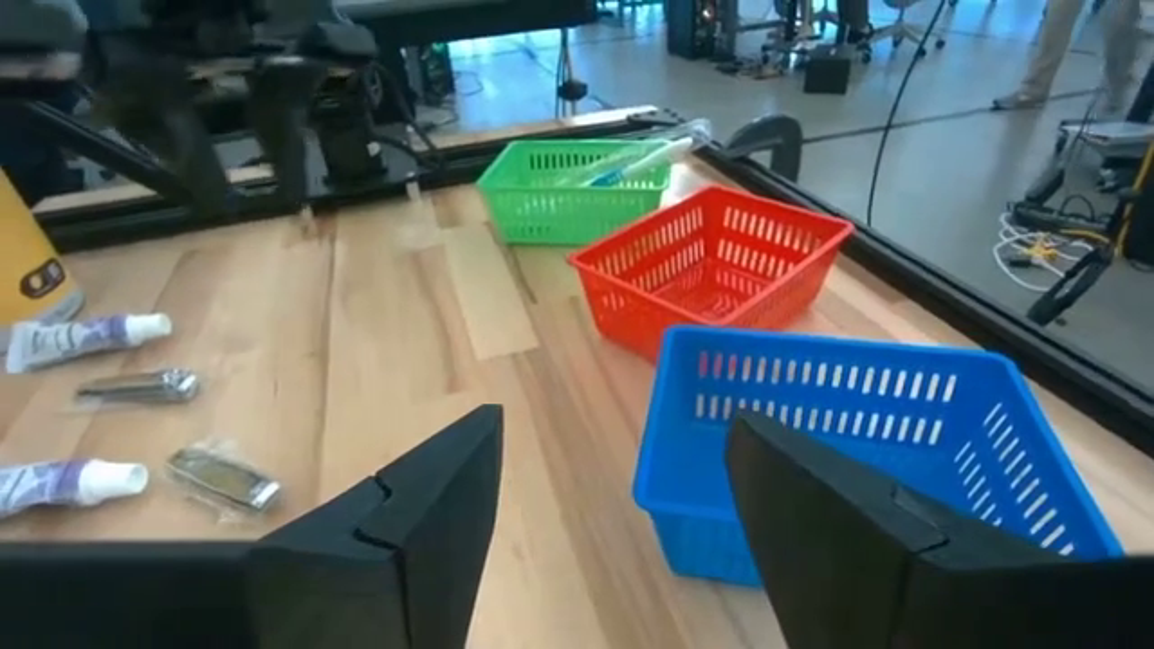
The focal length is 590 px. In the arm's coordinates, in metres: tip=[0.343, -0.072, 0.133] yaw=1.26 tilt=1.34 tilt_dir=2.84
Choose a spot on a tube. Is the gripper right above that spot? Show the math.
Tube: at (78, 484)
Where the gripper would land: below the image
Offset right in the image ≈ -0.263 m
Offset up in the image ≈ 0.113 m
Image right, in the arm's axes = (cos(yaw), sin(yaw)) = (cos(1.26), sin(1.26)) = (0.306, 0.952)
Image up, in the arm's axes = (-sin(yaw), cos(yaw)) = (-0.952, 0.306)
Move = offset right * image right + offset up * image up = -0.263 * (0.306, 0.952) + 0.113 * (-0.952, 0.306) = (-0.188, -0.216) m
New position = tip + move = (0.343, -0.072) + (-0.188, -0.216) = (0.155, -0.288) m
Distance to move = sqrt((-0.188)^2 + (-0.216)^2) = 0.286 m
Lined up (within 0.02 m)? 0.286 >= 0.02, so no
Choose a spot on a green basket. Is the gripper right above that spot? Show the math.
Green basket: at (543, 213)
Where the gripper would land: below the image
Offset right in the image ≈ -0.040 m
Offset up in the image ≈ 0.364 m
Image right, in the arm's axes = (cos(yaw), sin(yaw)) = (cos(1.26), sin(1.26)) = (0.306, 0.952)
Image up, in the arm's axes = (-sin(yaw), cos(yaw)) = (-0.952, 0.306)
Move = offset right * image right + offset up * image up = -0.040 * (0.306, 0.952) + 0.364 * (-0.952, 0.306) = (-0.359, 0.073) m
New position = tip + move = (0.343, -0.072) + (-0.359, 0.073) = (-0.016, 0.001) m
Distance to move = sqrt((-0.359)^2 + 0.073^2) = 0.366 m
Lined up (within 0.02 m)? 0.366 >= 0.02, so no
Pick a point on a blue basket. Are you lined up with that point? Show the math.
Blue basket: at (927, 411)
Where the gripper would land: below the image
Offset right in the image ≈ 0.147 m
Offset up in the image ≈ 0.121 m
Image right, in the arm's axes = (cos(yaw), sin(yaw)) = (cos(1.26), sin(1.26)) = (0.306, 0.952)
Image up, in the arm's axes = (-sin(yaw), cos(yaw)) = (-0.952, 0.306)
Move = offset right * image right + offset up * image up = 0.147 * (0.306, 0.952) + 0.121 * (-0.952, 0.306) = (-0.070, 0.177) m
New position = tip + move = (0.343, -0.072) + (-0.070, 0.177) = (0.273, 0.105) m
Distance to move = sqrt((-0.070)^2 + 0.177^2) = 0.190 m
Lined up (within 0.02 m)? 0.190 >= 0.02, so no
